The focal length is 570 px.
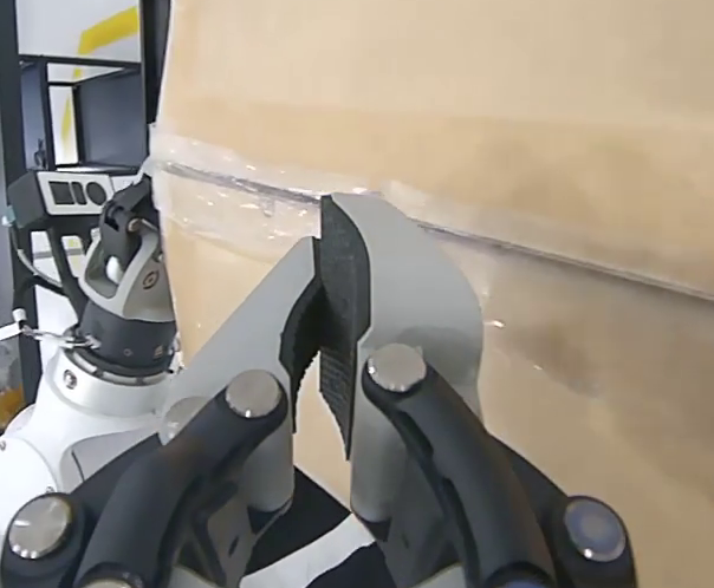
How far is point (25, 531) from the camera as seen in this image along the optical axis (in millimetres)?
69

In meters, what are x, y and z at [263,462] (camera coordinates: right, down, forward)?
(-0.013, 0.024, 0.081)

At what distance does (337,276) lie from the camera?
103 millimetres

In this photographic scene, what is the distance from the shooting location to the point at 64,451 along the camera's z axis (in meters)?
0.345

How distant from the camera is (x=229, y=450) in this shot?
0.250ft

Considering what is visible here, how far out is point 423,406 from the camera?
0.259 ft

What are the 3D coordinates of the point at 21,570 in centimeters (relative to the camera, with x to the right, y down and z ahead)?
(-3.9, 3.2, 6.8)

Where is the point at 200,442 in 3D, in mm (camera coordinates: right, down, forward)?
(-21, 20, 76)

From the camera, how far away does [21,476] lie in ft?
1.148

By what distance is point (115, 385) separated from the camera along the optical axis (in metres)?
0.346

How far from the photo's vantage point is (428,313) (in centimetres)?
9.1

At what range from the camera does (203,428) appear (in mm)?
78
